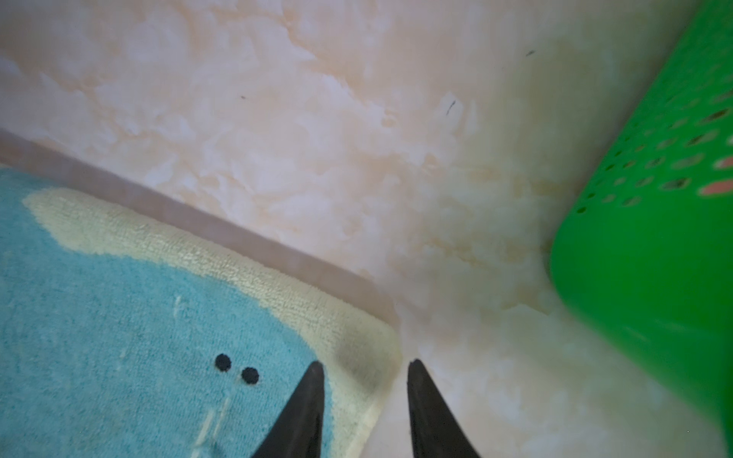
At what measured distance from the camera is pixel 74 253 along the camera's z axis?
11.5 centimetres

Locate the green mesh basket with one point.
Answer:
[654, 237]

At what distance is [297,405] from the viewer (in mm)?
72

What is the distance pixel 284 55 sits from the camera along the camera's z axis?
12.1 cm

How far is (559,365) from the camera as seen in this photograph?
0.14 metres

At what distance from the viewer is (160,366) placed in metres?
0.12

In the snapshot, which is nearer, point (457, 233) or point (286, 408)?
point (286, 408)

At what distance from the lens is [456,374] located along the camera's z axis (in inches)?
5.39

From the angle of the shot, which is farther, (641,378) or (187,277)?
(641,378)

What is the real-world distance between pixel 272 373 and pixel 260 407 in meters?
0.02

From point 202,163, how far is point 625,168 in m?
0.18

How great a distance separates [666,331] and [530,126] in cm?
9.8

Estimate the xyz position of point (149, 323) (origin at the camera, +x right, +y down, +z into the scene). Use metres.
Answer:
(-0.099, 0.041, 0.118)

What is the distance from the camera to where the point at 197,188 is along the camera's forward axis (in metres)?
0.12

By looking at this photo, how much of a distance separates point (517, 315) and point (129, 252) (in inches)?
7.53

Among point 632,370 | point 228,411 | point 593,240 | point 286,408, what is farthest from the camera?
point 632,370

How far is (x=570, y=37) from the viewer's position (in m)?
0.13

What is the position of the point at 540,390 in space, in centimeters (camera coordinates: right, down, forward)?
(9.7, 8.3, 14.1)
